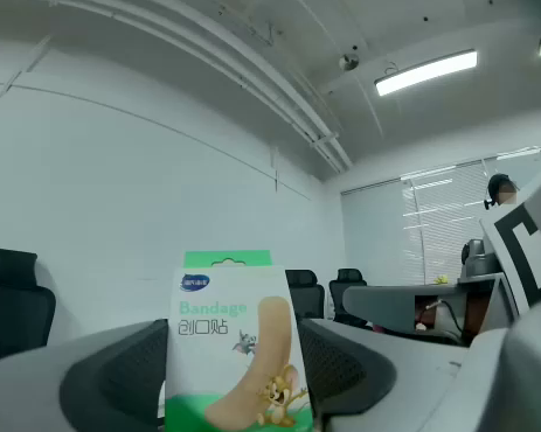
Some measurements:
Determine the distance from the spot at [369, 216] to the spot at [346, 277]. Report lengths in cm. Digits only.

110

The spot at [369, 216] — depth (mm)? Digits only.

2684

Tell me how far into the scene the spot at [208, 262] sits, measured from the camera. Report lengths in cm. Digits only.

10

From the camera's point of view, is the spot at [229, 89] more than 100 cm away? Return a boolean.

True

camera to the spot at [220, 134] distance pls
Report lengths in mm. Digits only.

1554

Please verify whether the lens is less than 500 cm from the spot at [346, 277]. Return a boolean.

True

